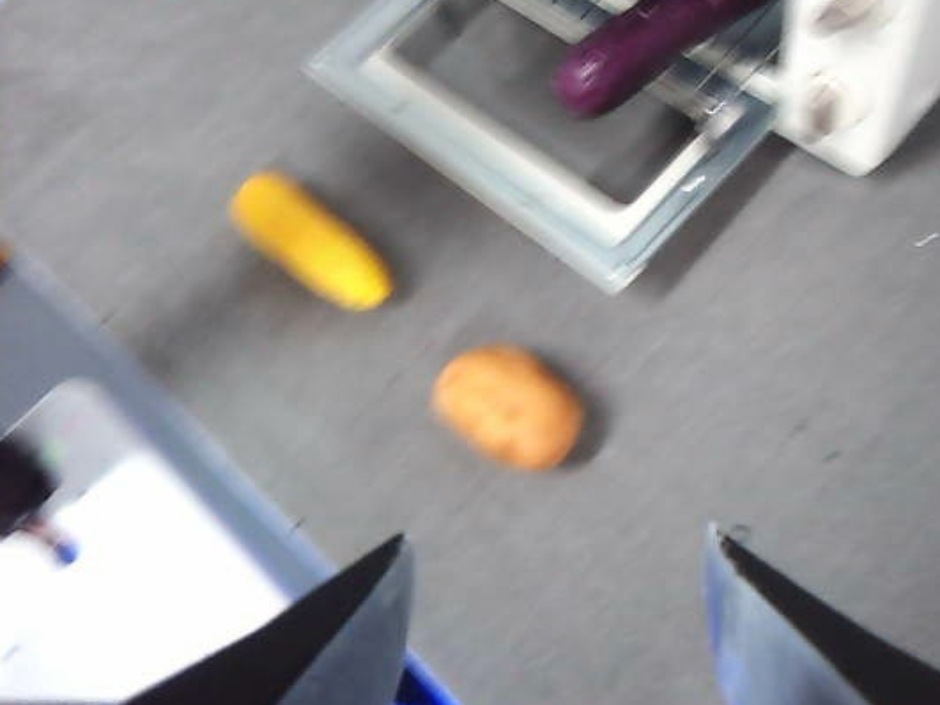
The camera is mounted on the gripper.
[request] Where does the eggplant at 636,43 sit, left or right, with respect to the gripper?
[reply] right
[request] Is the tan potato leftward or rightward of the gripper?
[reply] left
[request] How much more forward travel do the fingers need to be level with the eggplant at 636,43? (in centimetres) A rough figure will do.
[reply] 36 centimetres
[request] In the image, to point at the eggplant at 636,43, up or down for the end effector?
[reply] up
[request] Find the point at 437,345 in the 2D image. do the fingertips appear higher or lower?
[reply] lower
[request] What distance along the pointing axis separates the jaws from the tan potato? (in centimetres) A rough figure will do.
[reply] 31 centimetres
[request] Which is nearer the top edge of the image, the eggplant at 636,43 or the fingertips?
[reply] the eggplant at 636,43
